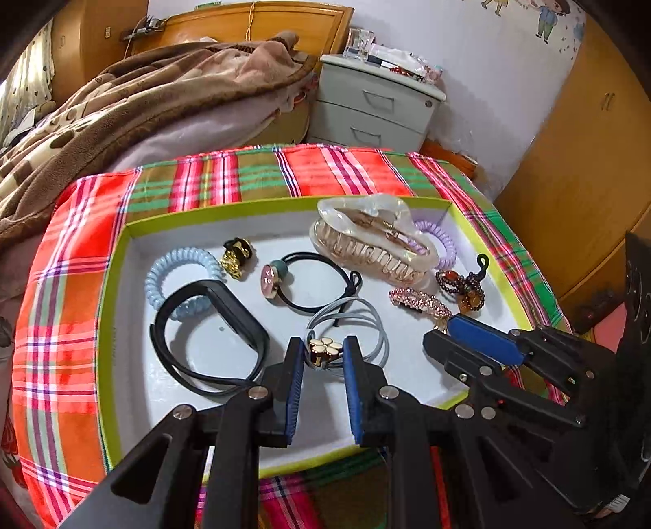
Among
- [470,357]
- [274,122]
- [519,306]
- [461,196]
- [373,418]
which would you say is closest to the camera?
[373,418]

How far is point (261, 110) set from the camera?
47.8cm

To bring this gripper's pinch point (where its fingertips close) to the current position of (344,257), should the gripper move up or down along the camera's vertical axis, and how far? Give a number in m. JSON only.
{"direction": "up", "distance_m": 0.050}

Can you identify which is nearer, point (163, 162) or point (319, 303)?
point (319, 303)

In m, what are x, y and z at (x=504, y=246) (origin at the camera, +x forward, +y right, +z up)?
(0.247, 0.225, 0.041)

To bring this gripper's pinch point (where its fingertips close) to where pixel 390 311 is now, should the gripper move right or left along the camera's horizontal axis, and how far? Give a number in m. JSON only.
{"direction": "right", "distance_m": 0.047}

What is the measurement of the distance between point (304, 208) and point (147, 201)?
0.478ft

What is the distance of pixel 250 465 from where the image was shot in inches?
1.93

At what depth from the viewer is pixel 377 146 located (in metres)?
0.750

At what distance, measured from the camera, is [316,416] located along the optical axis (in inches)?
4.72

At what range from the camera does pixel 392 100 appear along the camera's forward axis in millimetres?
610

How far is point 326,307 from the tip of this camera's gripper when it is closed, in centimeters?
2.8

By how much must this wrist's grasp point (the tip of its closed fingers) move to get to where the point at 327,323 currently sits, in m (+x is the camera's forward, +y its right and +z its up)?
(0.021, 0.003, 0.008)

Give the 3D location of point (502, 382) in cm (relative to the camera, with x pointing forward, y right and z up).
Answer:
(8.8, 8.6, -4.9)

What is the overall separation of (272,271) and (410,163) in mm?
267

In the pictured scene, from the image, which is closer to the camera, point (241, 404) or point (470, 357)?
point (241, 404)

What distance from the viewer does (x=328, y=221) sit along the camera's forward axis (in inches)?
6.03

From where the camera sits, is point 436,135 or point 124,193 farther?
point 436,135

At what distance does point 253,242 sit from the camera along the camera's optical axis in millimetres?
174

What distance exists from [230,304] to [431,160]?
0.358m

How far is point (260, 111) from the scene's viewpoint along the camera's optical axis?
1.564ft

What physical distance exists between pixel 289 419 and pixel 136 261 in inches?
5.84

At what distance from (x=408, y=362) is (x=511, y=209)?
1.332 metres

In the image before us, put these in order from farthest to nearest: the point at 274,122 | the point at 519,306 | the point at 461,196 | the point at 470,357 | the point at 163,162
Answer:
the point at 274,122, the point at 461,196, the point at 163,162, the point at 519,306, the point at 470,357

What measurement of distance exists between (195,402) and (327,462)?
7.5 cm

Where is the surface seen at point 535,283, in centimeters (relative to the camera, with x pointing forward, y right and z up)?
(22.8, 26.5, -0.5)

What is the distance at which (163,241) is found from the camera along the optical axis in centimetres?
14.7
